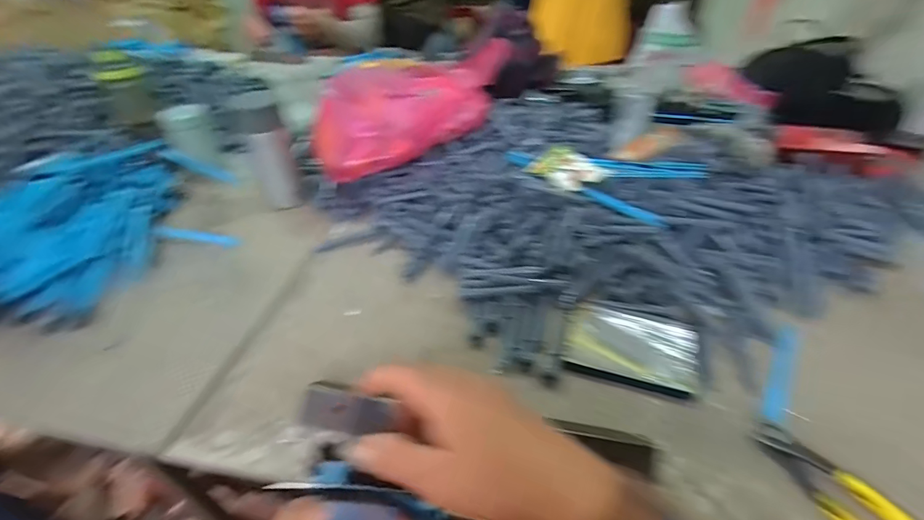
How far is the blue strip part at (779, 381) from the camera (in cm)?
41.8
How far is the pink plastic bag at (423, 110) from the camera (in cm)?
66.9
